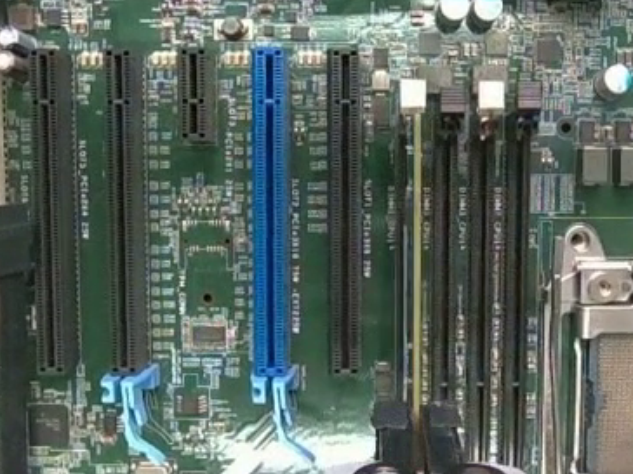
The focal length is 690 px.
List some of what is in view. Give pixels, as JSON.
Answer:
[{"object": "ram", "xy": [416, 263]}]

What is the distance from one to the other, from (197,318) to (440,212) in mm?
77

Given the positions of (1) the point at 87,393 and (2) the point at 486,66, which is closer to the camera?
(2) the point at 486,66

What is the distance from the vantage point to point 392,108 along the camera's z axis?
0.632ft

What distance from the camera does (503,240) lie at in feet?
0.629

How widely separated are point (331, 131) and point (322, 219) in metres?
0.026

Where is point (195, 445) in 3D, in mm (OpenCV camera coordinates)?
(-35, 61, 207)

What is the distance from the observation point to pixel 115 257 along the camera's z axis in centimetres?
19.6

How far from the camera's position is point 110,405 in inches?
8.18

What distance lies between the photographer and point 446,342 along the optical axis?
19.5 centimetres

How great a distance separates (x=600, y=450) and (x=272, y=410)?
0.316 feet

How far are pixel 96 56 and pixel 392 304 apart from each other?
11.0cm

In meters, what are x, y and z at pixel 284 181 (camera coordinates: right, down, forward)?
(-0.009, -0.016, 0.192)

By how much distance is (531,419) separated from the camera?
0.644 feet

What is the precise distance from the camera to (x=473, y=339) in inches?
7.65

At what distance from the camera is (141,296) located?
7.91 inches
